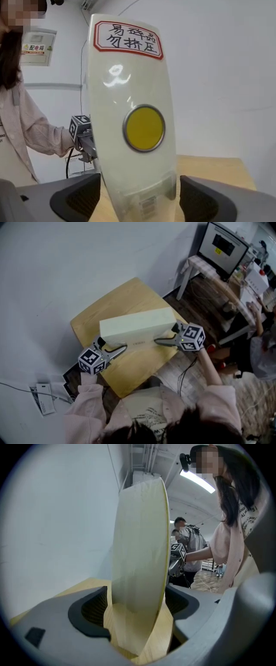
Please report the distance between the lens and the point at (209,127).
Answer:
41.3 cm
ok so the point at (186,122) and the point at (73,92), which one is further away from the camera in this shot
Answer:
the point at (73,92)
The point at (210,68) — depth?
Answer:
39.8 cm
What's the depth to the point at (56,108)?
Answer:
77.3 cm
Give me the range from the camera to the point at (187,156).
Answer:
48.1 cm
What distance separates the point at (209,127) from the point at (187,156)?
Answer:
21.4 cm
In the actual world, the point at (186,122) is how far from the point at (210,68)?
Answer:
31.2 cm
How far back from the lens is the point at (197,133)?
Answer:
45.3 cm
